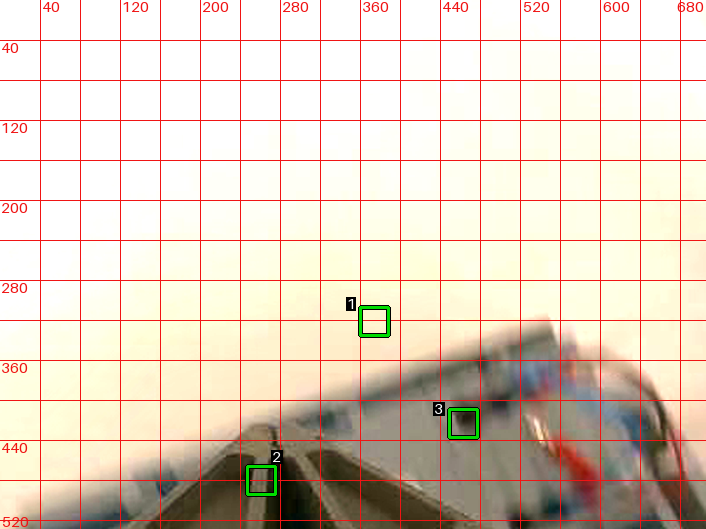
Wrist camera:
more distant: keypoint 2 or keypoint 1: Keypoint 1.
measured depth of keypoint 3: 15.1 inches.
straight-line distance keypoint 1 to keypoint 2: 12.0 inches.
